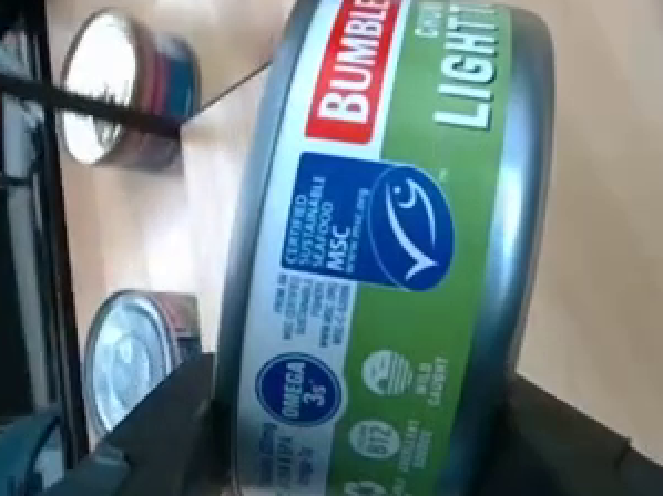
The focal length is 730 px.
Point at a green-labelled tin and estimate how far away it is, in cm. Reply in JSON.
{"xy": [398, 162], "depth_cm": 8.2}
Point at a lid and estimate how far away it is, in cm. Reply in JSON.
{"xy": [131, 339], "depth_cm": 36.8}
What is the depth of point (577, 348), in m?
0.18
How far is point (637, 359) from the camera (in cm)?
17.4
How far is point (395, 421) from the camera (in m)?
0.09
